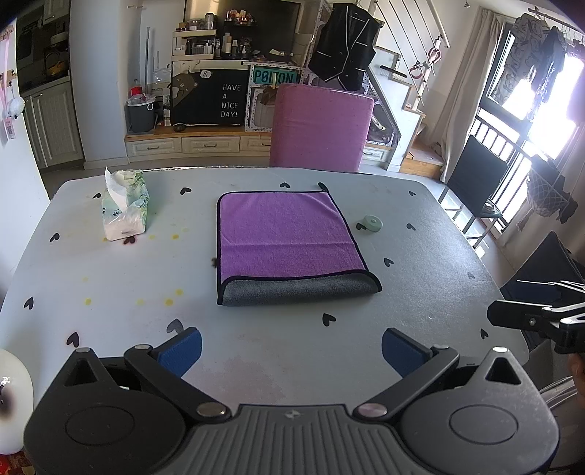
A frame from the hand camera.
**Question:** The spot at (324, 99) vs the spot at (159, 277): how much deeper into the scene is the first? Use mm.
**Answer:** ~1268 millimeters.

**Question:** The spot at (226, 142) vs the spot at (321, 369): how much deeper into the scene is the first? Use mm.
**Answer:** ~1669 millimeters.

**Question:** The spot at (439, 298) vs the spot at (120, 407): how much deeper into the scene is the first? Use mm.
**Answer:** ~490 millimeters.

**Question:** Estimate depth: the spot at (270, 370). Use mm.
**Answer:** ~393 millimeters.

**Question:** what's the real distance the spot at (324, 99) to the spot at (321, 369)
Use mm.
**Answer:** ~1930 millimeters.

**Question:** How much distance lies between the spot at (159, 277) and the spot at (439, 298), point to point? Use mm.
**Answer:** ~581 millimeters.

